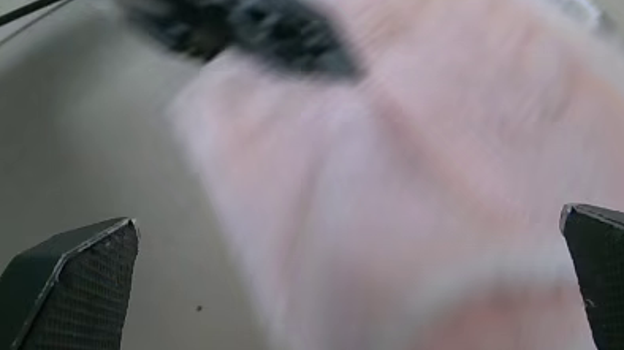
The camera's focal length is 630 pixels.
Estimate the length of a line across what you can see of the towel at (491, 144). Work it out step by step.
True size ≈ 13.7 cm
Edge pixels: (263, 333), (616, 42)
Size in the image = √((616 - 263)² + (333 - 42)²) = 457 px
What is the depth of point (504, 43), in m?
0.194
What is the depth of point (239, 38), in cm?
23.1
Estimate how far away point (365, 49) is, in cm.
21.4
